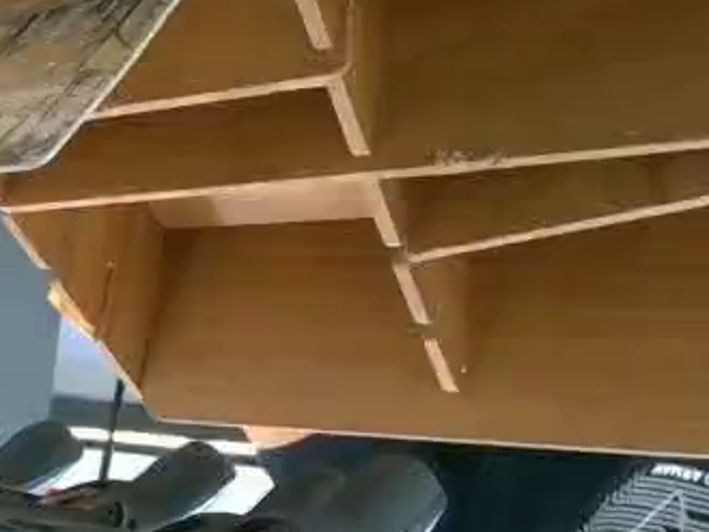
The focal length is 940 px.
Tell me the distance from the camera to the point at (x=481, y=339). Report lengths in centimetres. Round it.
25
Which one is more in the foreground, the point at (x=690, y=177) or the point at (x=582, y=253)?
point at (x=690, y=177)
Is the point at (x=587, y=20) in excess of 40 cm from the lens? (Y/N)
N
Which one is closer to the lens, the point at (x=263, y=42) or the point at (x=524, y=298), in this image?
point at (x=263, y=42)
